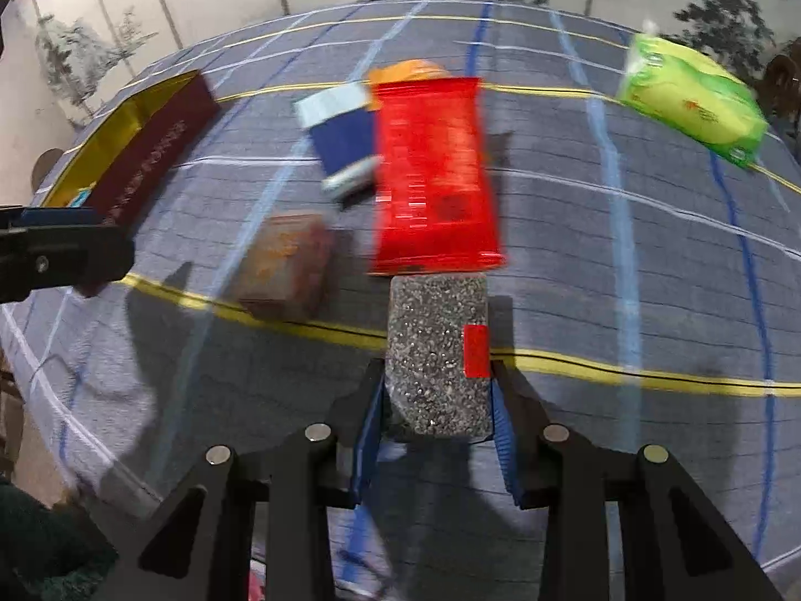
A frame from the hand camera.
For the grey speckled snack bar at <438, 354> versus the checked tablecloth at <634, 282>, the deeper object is the checked tablecloth.
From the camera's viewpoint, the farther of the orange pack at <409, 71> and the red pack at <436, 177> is the orange pack.
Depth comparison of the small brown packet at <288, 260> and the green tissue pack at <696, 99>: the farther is the green tissue pack.
